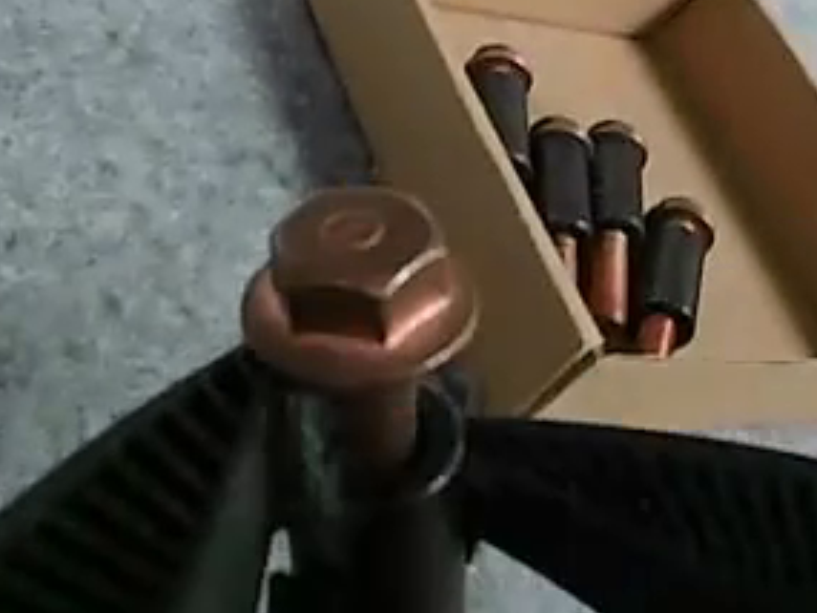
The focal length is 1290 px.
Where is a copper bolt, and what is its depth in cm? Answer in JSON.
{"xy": [356, 307], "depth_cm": 11.1}
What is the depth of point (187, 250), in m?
0.29
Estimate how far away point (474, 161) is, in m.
0.31
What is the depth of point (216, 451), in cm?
11.5
